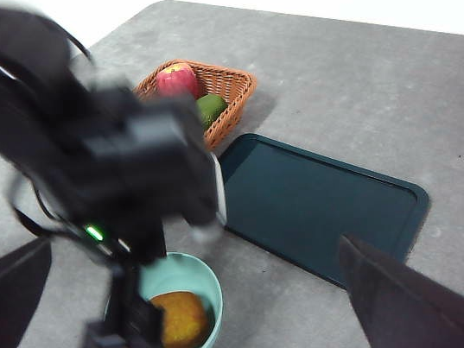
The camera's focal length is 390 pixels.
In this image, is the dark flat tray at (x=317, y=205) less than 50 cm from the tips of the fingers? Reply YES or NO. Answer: YES
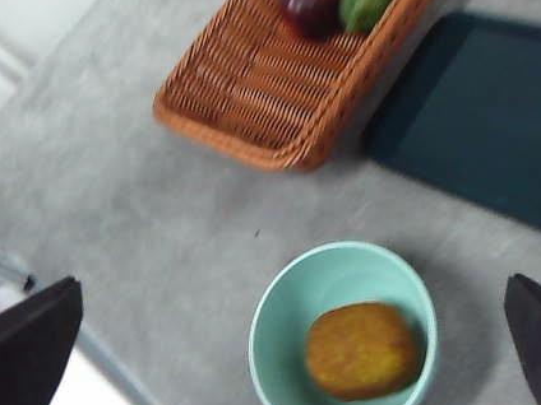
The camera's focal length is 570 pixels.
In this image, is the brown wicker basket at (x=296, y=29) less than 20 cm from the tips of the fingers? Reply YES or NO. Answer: NO
